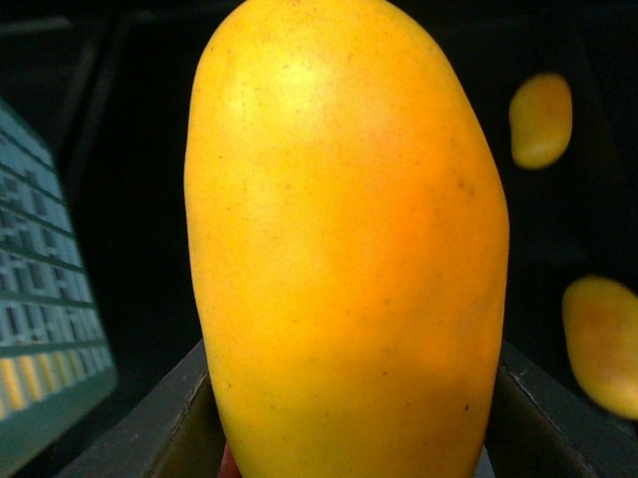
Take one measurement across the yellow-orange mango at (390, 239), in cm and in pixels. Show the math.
Physical span ≈ 5.7 cm
Endpoints: (188, 239), (508, 239)
Apparent span = 508 − 188 = 320 px
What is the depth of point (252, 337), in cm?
6.3
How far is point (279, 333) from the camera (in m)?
0.06
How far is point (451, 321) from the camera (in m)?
0.06
